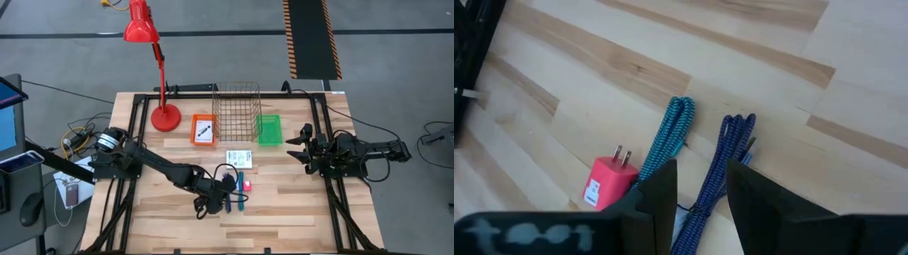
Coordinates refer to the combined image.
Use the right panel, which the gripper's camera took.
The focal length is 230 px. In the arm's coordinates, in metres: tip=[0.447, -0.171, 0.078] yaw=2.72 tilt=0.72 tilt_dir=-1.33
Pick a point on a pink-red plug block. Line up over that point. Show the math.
Pink-red plug block: pixel (611, 186)
Going straight down, the gripper lands at: (746, 171)
Offset right in the image ≈ -0.107 m
Offset up in the image ≈ -0.012 m
Image right, in the arm's axes = (cos(yaw), sin(yaw)) = (cos(2.72), sin(2.72)) = (-0.912, 0.409)
Image up, in the arm's axes = (-sin(yaw), cos(yaw)) = (-0.409, -0.912)
Move = offset right · image right + offset up · image up = -0.107 · (-0.912, 0.409) + (-0.012) · (-0.409, -0.912) = (0.102, -0.033) m
New position = tip + move = (0.447, -0.171) + (0.102, -0.033) = (0.549, -0.204) m
Distance to move = √(0.102² + (-0.033)²) = 0.107 m
Already lined up (within 0.02 m)? 0.107 ≥ 0.02, so no
